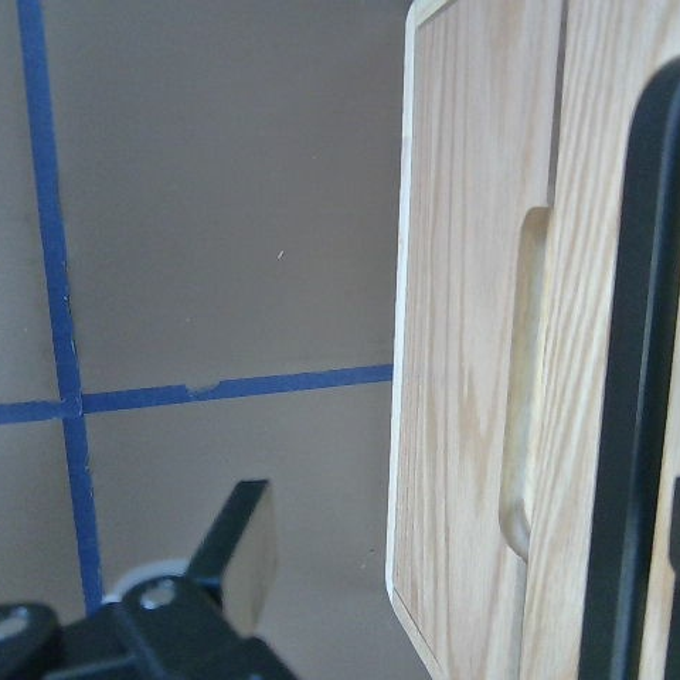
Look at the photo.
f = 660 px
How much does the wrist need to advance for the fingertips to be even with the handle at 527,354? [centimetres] ~8.0 centimetres
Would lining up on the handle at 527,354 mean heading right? yes
